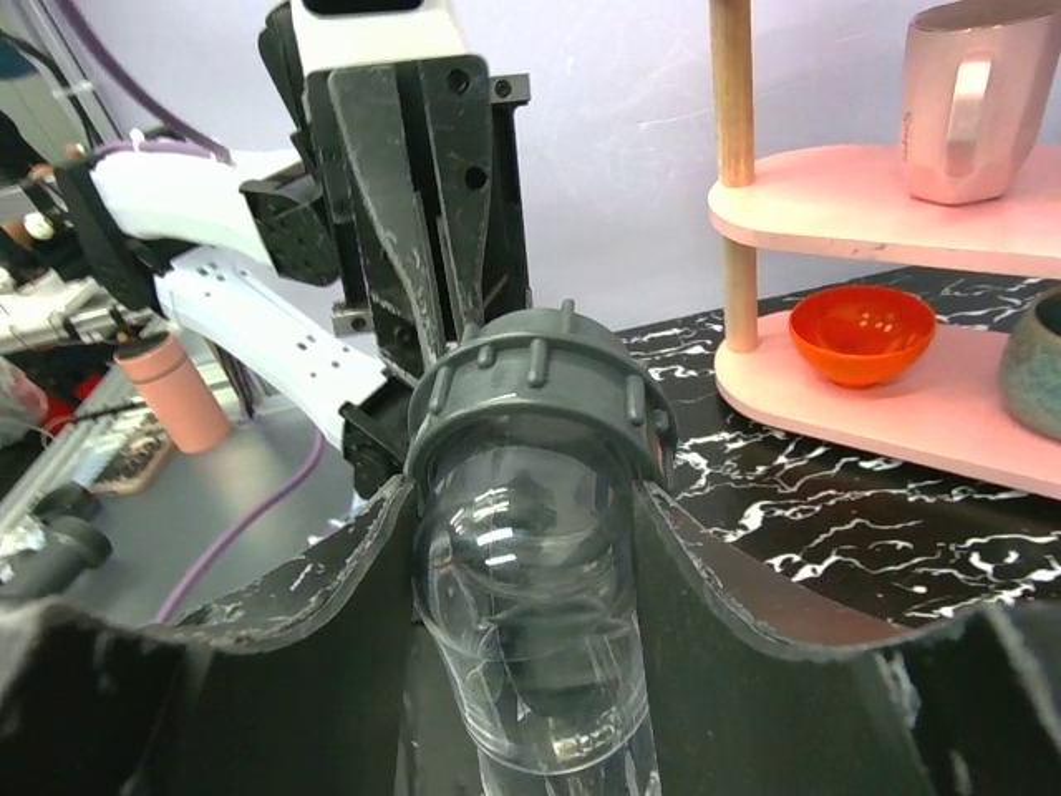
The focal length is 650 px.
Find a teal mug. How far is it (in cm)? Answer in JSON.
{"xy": [1030, 377], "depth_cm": 44.9}
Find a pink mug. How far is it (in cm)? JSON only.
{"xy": [982, 57], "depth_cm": 35.6}
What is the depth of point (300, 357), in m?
0.485
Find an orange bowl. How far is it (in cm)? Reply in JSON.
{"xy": [859, 335], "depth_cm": 56.2}
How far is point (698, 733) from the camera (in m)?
0.081
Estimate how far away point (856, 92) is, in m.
0.661
